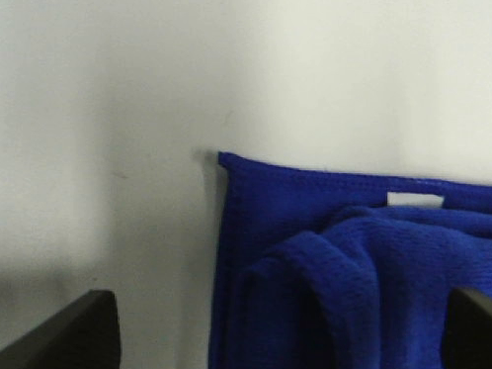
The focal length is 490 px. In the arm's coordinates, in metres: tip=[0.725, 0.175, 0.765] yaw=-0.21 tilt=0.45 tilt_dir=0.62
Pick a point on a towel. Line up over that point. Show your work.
Towel: at (363, 308)
Where the gripper would land: (262, 307)
Error right in the image ≈ 0.023 m
Error up in the image ≈ 0.002 m
Image right, in the arm's axes = (cos(yaw), sin(yaw)) = (cos(-0.21), sin(-0.21)) = (0.978, -0.208)
Image up, in the arm's axes = (-sin(yaw), cos(yaw)) = (0.208, 0.978)
Move = error right · image right + error up · image up = 0.023 · (0.978, -0.208) + 0.002 · (0.208, 0.978) = (0.023, -0.003) m
Target = tip + move = (0.725, 0.175) + (0.023, -0.003) = (0.748, 0.172) m
Distance to move = √(0.023² + (-0.003)²) = 0.023 m
Lined up before moving (within 0.02 m)? 0.023 ≥ 0.02, so no
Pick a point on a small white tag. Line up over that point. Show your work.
Small white tag: at (414, 199)
Where the gripper would land: (262, 307)
Error right in the image ≈ 0.065 m
Error up in the image ≈ 0.029 m
Image right, in the arm's axes = (cos(yaw), sin(yaw)) = (cos(-0.21), sin(-0.21)) = (0.978, -0.208)
Image up, in the arm's axes = (-sin(yaw), cos(yaw)) = (0.208, 0.978)
Move = error right · image right + error up · image up = 0.065 · (0.978, -0.208) + 0.029 · (0.208, 0.978) = (0.070, 0.015) m
Target = tip + move = (0.725, 0.175) + (0.070, 0.015) = (0.795, 0.190) m
Distance to move = √(0.070² + 0.015²) = 0.072 m
Lined up before moving (within 0.02 m)? 0.072 ≥ 0.02, so no
